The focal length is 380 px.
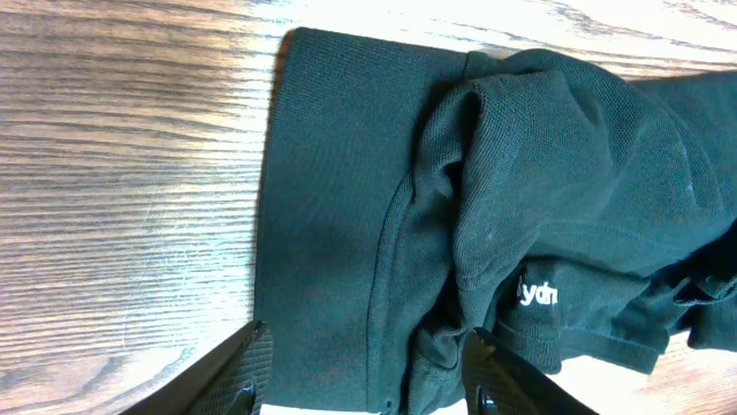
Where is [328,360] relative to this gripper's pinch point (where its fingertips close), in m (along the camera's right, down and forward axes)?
(-0.019, 0.039, 0.084)

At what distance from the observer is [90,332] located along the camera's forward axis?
0.530 ft

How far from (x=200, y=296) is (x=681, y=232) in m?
0.227

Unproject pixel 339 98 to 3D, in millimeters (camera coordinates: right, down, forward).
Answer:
(-12, -41, 140)

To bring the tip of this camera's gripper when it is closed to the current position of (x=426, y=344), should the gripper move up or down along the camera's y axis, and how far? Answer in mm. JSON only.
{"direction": "down", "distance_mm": 30}

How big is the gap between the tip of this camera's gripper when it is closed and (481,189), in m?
0.063

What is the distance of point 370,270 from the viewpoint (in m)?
0.170

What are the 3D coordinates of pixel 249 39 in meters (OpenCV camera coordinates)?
(-0.042, -0.058, 0.129)

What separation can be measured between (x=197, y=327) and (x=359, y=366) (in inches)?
3.10

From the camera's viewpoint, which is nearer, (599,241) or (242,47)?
(242,47)

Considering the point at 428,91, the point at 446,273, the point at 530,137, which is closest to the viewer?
the point at 530,137

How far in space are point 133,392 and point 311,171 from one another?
0.143 m

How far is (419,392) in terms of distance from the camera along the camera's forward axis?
181 mm

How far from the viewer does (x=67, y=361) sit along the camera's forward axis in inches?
6.49

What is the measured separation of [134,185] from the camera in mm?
140

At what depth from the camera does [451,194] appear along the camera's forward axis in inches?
5.45

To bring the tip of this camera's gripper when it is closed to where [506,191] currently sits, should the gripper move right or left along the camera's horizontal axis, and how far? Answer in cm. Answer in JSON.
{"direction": "right", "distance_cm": 4.8}

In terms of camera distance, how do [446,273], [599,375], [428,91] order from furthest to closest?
[599,375], [446,273], [428,91]

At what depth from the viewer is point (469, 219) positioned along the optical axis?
0.133 meters

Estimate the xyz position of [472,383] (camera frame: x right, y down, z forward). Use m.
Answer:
(0.024, 0.041, 0.086)

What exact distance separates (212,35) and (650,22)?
18.2 centimetres

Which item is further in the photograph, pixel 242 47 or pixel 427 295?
pixel 427 295

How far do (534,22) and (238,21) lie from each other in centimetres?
11.5

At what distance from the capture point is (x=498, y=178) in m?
0.124

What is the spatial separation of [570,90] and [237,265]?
0.492 feet

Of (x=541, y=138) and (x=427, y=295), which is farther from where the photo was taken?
(x=427, y=295)

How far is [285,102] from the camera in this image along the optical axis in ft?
0.448
